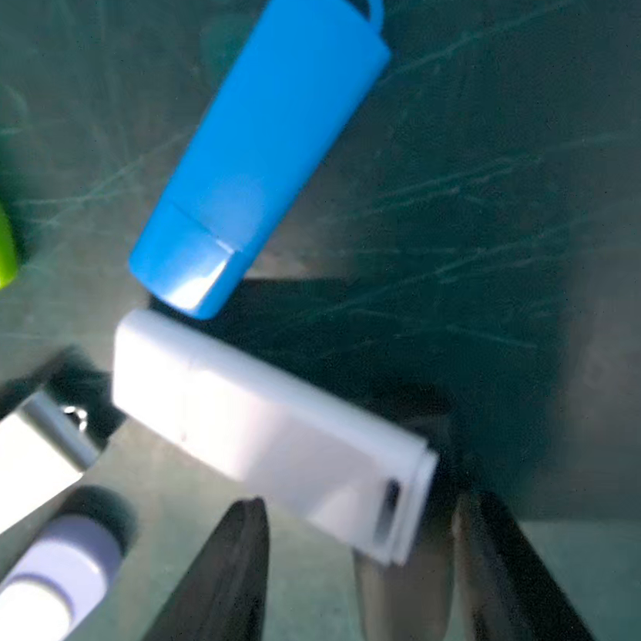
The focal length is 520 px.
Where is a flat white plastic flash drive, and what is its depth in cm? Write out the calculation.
Location: (265, 427)
Endpoints: (114, 365), (423, 510)
Apparent span = √((423 - 114)² + (510 - 365)²) = 341 px
True span ≈ 5.8 cm
Distance = focal length · true span / apparent span = 520 · 5.8 / 341 = 8.8 cm
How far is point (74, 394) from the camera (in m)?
0.105
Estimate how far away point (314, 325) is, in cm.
9.3
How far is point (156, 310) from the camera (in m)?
0.096
